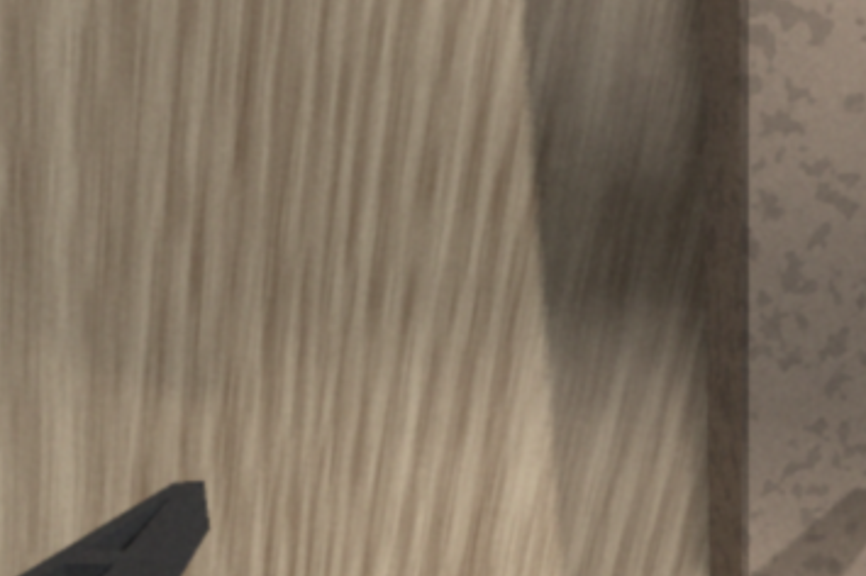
The TCP must translate sideways to align with point column 442, row 379, by 0.017 m left.
To be level with point column 442, row 379, the gripper must still advance 0.026 m.
Aligning the fingers with point column 442, row 379, as seen in the wrist camera, takes a vertical move of 0.005 m up.
